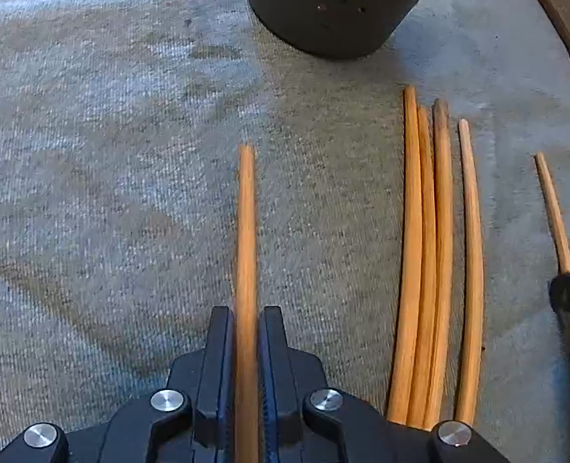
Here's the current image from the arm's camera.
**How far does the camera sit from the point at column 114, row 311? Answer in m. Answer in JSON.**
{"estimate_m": 0.118}

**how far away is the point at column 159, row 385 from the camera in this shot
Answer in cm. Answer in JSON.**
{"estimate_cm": 11.6}

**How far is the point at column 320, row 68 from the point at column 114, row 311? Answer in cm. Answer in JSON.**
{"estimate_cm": 12.9}

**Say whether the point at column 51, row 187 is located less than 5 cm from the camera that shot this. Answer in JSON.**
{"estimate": false}

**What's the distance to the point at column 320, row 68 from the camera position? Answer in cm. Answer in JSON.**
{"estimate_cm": 17.0}

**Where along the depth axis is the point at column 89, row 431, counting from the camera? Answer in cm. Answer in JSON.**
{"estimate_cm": 7.0}

